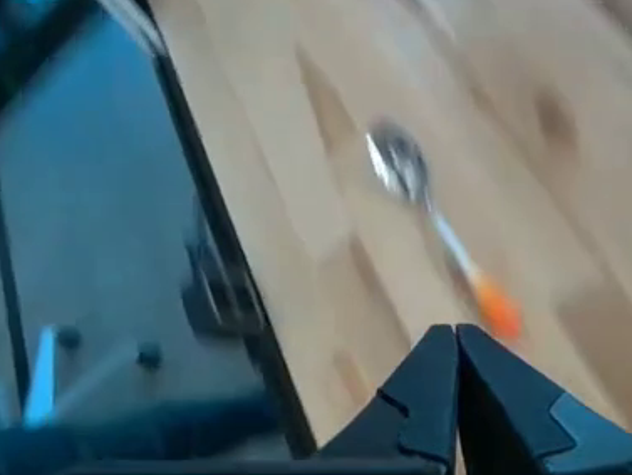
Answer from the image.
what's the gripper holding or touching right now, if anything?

It doesn't appear to be holding anything.

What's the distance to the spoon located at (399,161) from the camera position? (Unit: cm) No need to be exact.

39 cm

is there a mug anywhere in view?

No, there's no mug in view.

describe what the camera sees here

A blurry, tilted view of a light wood tabletop with a metal spoon that has an orange handle end, dark gripper fingers at the bottom, and a bluish floor past the table edge on the left.

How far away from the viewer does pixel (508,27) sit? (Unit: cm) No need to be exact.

37 cm

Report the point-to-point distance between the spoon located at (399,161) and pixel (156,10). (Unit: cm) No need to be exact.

36 cm

